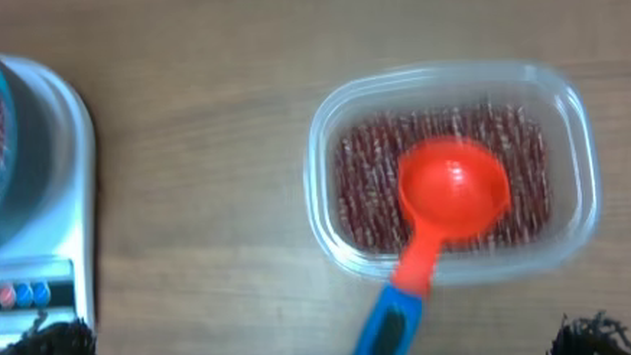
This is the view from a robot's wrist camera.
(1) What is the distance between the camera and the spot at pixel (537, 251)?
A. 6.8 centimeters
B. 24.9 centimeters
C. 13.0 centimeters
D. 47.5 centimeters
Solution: B
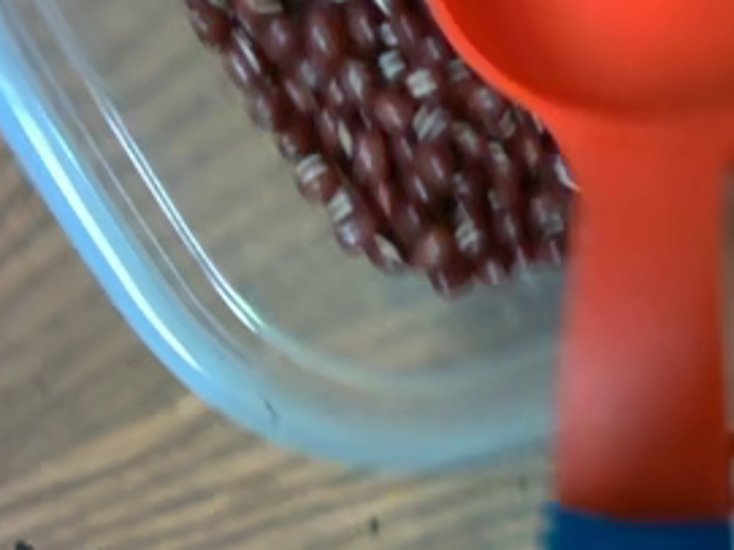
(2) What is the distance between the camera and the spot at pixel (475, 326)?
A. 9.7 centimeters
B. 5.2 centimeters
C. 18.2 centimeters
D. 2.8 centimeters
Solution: C
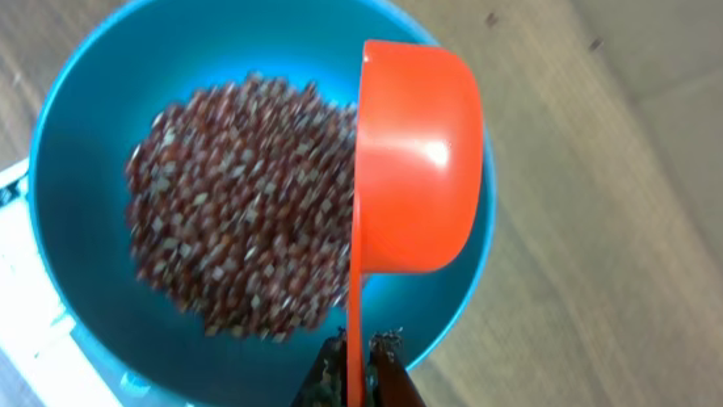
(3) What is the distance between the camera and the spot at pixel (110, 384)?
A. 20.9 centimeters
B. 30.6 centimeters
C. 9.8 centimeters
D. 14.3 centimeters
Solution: A
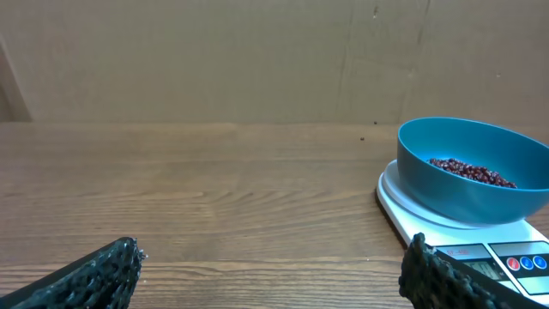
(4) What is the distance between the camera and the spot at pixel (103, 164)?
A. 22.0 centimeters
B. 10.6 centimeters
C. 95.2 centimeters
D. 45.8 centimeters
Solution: D
